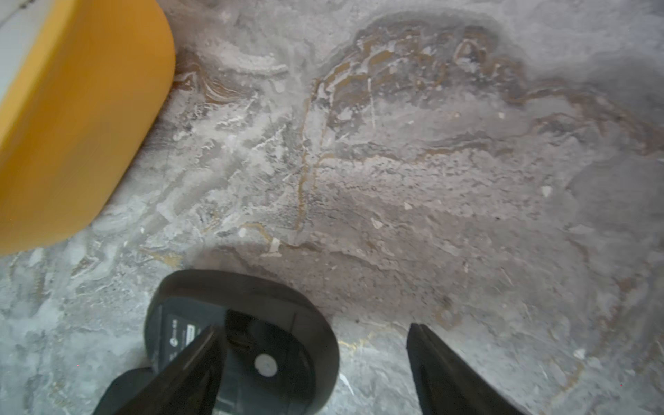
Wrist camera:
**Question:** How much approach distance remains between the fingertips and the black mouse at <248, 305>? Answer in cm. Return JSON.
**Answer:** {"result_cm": 0.9}

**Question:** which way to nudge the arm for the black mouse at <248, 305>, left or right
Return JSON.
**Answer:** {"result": "left"}

